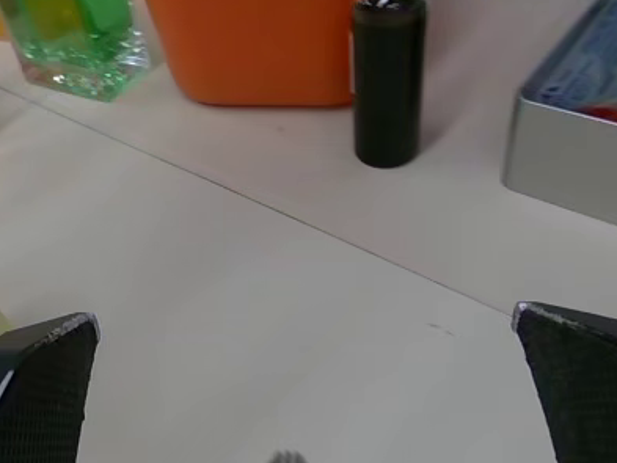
From where the camera is, is the spot at (x=82, y=54) the more distant one compared to the spot at (x=408, y=29)? Answer yes or no.
=> Yes
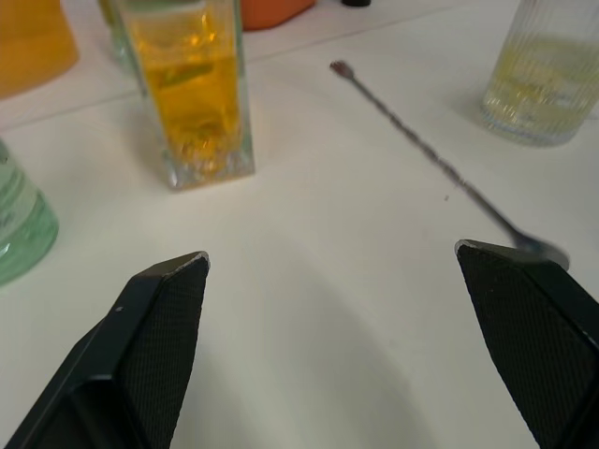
From where the camera is, is the spot at (x=328, y=355) the more distant one compared to the spot at (x=592, y=43)? Answer yes or no.
=> No
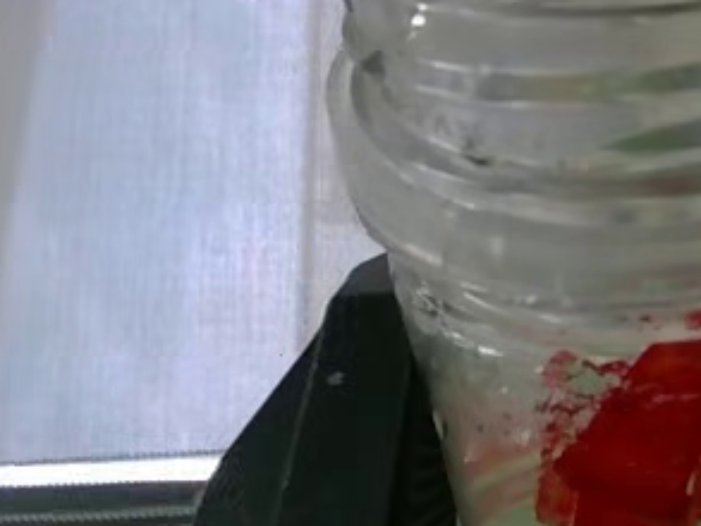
From where the camera is, is the spot at (x=183, y=371) the more distant one compared to the spot at (x=525, y=357)? Answer yes or no.
=> Yes
